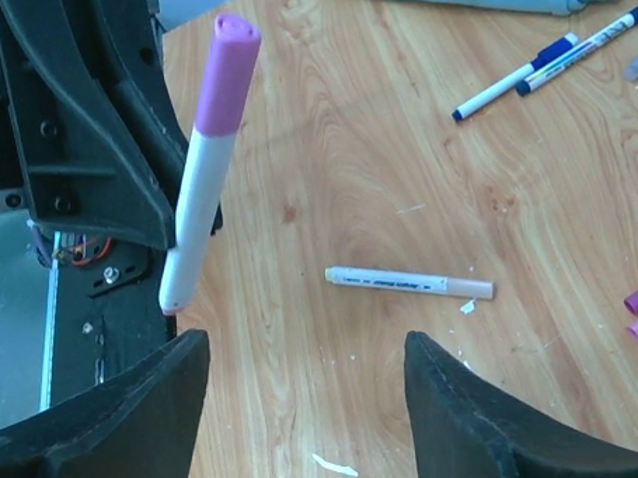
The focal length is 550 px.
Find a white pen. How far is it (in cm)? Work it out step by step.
Position in the image: (431, 283)
Endpoints: (325, 273), (494, 290)
Size in pixels = sqrt((494 - 325)**2 + (290 - 273)**2) = 170 px
Physical size ~ 12.4 cm
Depth = focal length * physical size / size in pixels = 550 * 12.4 / 170 = 40.1 cm
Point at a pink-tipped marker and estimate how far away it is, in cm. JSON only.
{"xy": [225, 83], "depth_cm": 14.0}
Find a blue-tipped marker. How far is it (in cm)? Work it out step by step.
Position in the image: (561, 45)
Endpoints: (454, 119), (576, 35)
Size in pixels = sqrt((576 - 454)**2 + (119 - 35)**2) = 148 px
Physical size ~ 11.5 cm
Depth = focal length * physical size / size in pixels = 550 * 11.5 / 148 = 42.7 cm
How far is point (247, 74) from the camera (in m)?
0.14
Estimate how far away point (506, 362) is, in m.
0.34
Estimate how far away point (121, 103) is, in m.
0.21
